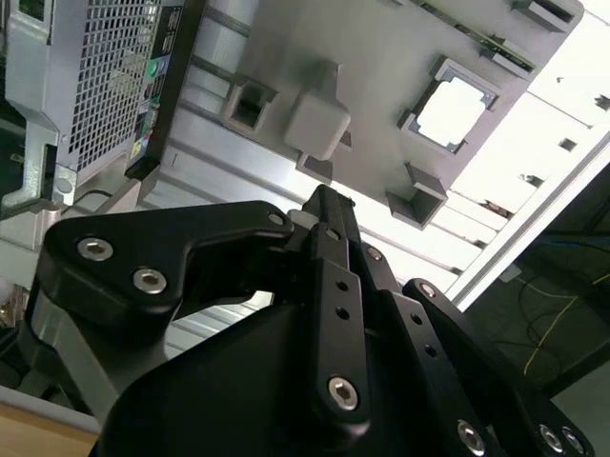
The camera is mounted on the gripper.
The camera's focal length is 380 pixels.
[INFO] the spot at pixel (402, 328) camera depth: 9 cm.
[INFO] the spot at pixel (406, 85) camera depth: 31 cm.
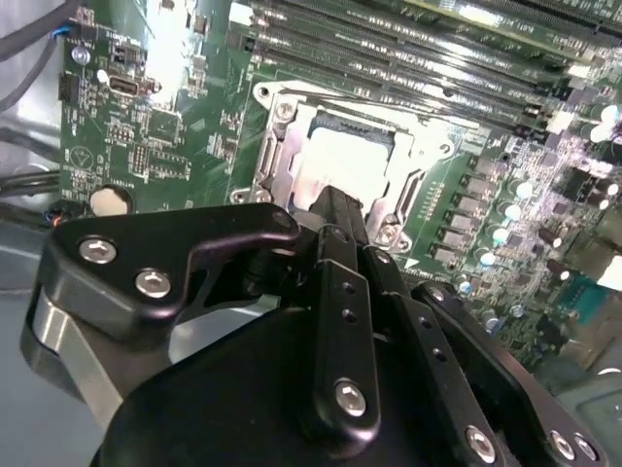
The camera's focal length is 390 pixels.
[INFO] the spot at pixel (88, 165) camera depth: 20 cm.
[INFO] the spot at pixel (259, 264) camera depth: 11 cm.
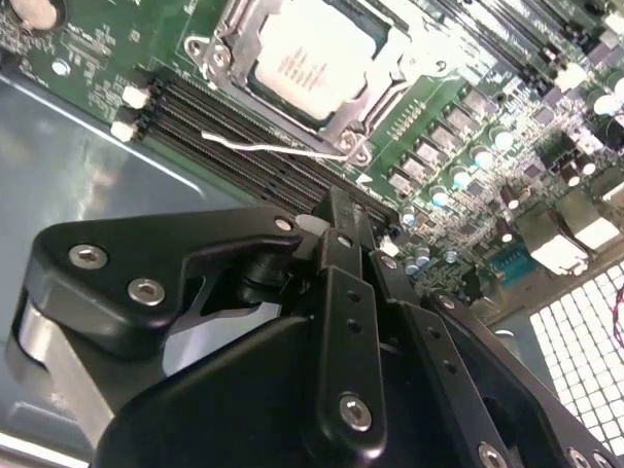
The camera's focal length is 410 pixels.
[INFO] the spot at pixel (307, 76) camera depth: 18 cm.
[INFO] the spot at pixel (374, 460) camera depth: 6 cm.
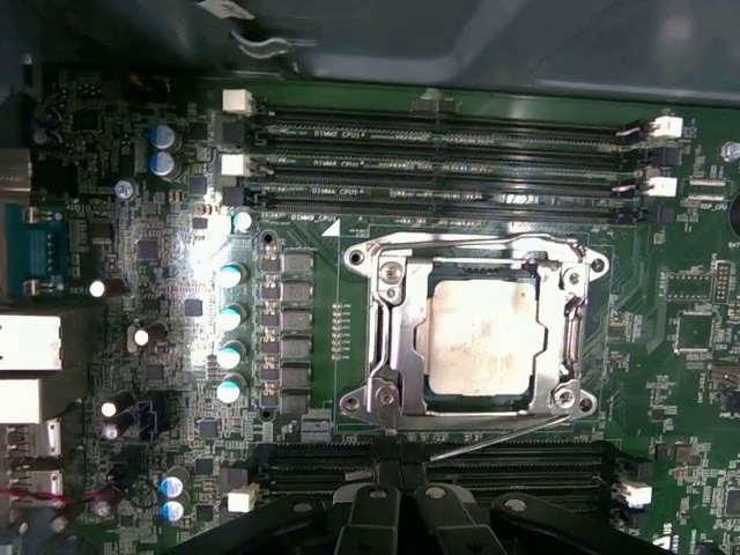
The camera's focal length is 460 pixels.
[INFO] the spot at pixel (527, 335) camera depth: 17 cm.
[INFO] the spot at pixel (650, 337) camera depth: 19 cm.
